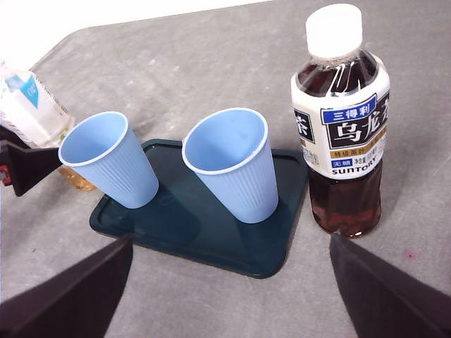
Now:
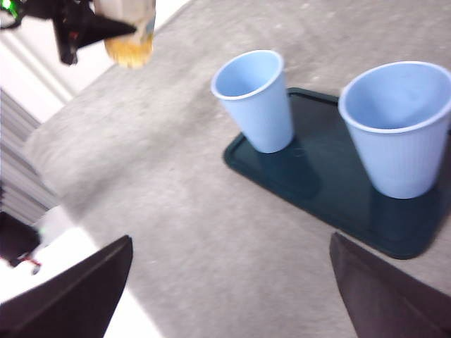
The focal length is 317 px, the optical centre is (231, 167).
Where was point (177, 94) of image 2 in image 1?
hidden
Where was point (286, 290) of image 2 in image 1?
out of view
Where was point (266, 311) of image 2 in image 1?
out of view
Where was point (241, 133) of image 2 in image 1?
[105, 194]
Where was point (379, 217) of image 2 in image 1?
[244, 244]
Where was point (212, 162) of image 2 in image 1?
[80, 231]
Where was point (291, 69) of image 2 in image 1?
[148, 122]
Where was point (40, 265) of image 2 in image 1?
out of view
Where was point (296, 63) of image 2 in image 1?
[152, 115]
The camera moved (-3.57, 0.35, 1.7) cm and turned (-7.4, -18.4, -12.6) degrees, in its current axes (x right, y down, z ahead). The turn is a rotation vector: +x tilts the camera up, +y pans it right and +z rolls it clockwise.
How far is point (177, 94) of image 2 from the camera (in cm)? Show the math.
Match in image 1: hidden, so can't triangulate
Depth: about 61.5 cm
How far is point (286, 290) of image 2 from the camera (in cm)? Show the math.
Match in image 1: out of view, so can't triangulate
Depth: about 30.1 cm
